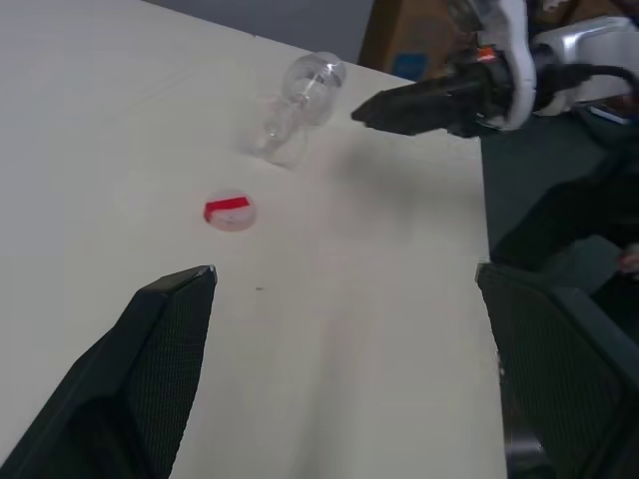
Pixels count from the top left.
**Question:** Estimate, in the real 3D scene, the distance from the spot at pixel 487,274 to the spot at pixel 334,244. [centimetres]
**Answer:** Close to 20.7 cm.

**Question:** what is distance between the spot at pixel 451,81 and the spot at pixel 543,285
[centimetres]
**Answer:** Close to 24.2 cm.

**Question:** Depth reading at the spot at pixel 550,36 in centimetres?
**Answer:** I'd estimate 27.7 cm.

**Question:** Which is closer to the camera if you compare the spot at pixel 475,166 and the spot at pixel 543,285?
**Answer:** I'd say the spot at pixel 543,285.

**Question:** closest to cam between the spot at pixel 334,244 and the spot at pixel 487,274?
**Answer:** Looks like the spot at pixel 487,274.

